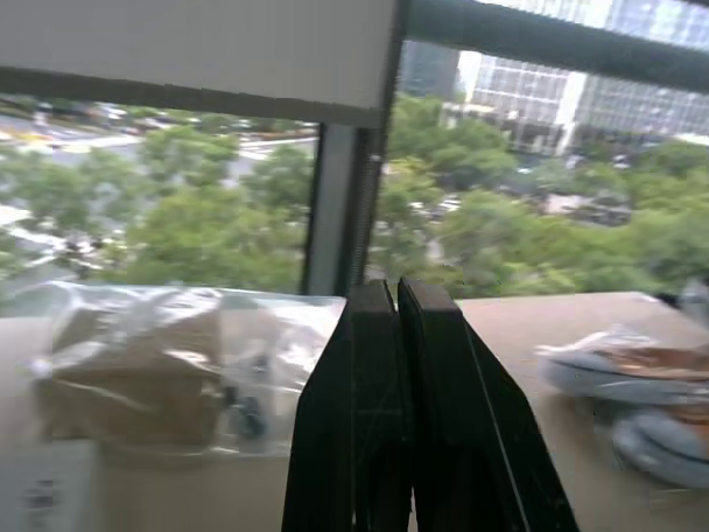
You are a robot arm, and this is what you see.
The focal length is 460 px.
what depth is point x=147, y=323 at
Report lengths in m. Digits only.
Answer: 0.335
Which one's further back, point x=706, y=410 or point x=448, y=420?
Answer: point x=706, y=410
Point x=357, y=386 and point x=62, y=401: which one is nearer to the camera?
Answer: point x=357, y=386
Report the point-to-point distance between point x=448, y=420 and point x=357, y=386. Report lengths in m. Digits only.
Answer: 0.013
How far into the scene is point x=225, y=343, counting from the camera in m? Digits only.
Answer: 0.365
Estimate how far point x=225, y=343 lies from point x=62, y=401 in the physical scene. Report lengths in m. Digits only.
Answer: 0.126
